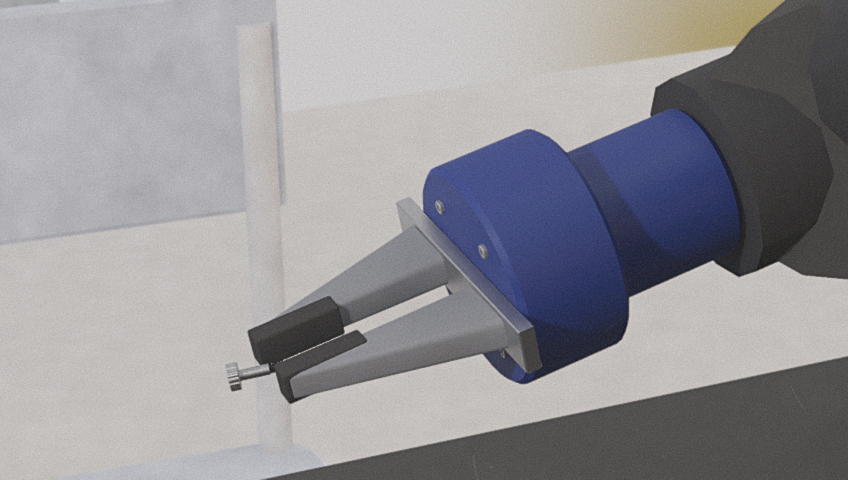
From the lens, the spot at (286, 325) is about 33 in away.
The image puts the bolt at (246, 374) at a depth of 33 in.
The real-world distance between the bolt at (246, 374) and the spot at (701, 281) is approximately 122 in.
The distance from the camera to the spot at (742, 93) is 34 in.
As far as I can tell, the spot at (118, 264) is 161 in from the camera.
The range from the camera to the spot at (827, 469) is 46 in.
